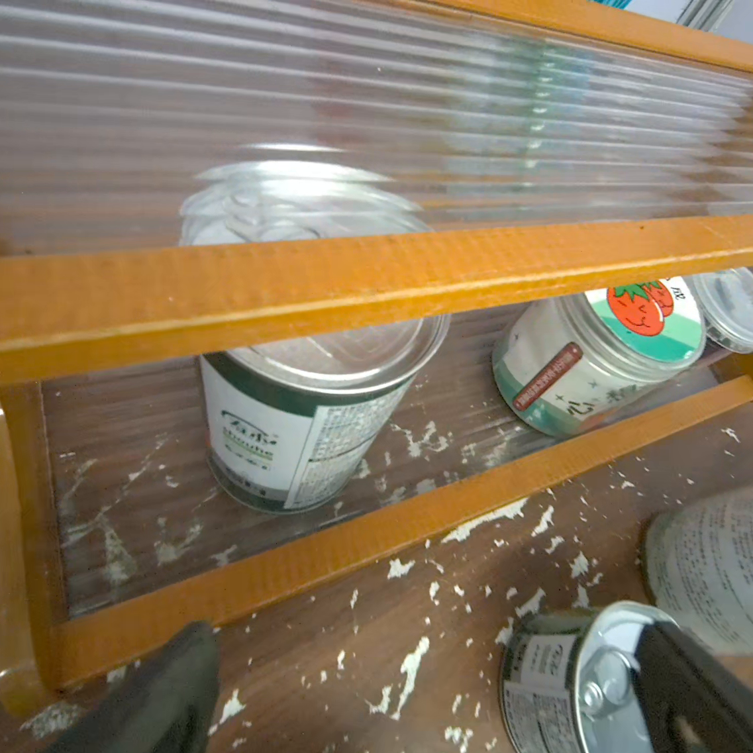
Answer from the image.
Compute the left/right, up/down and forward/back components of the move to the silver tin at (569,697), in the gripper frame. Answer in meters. 0.06 meters to the right, 0.09 meters down, 0.04 meters forward
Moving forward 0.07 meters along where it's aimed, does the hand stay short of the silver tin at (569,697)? no
